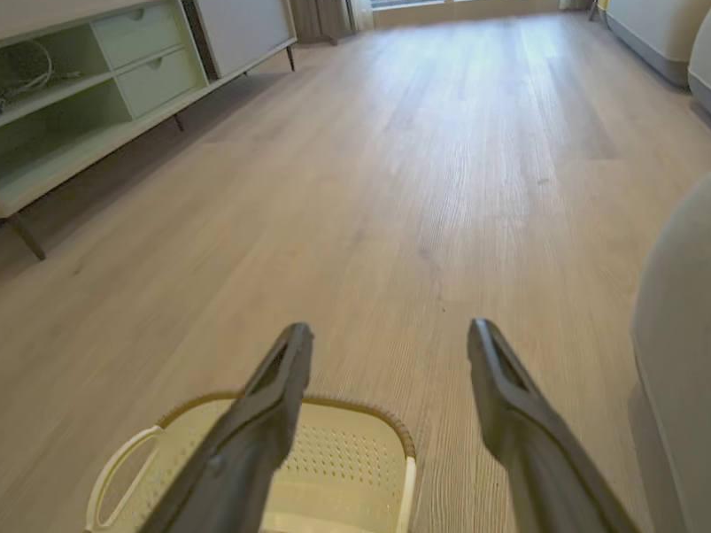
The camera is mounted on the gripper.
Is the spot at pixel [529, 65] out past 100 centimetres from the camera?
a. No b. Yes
b. Yes
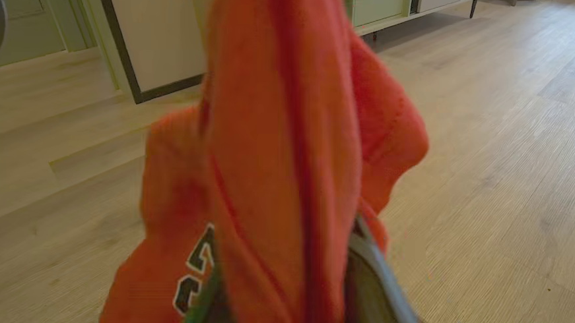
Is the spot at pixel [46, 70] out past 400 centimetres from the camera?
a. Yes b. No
b. No
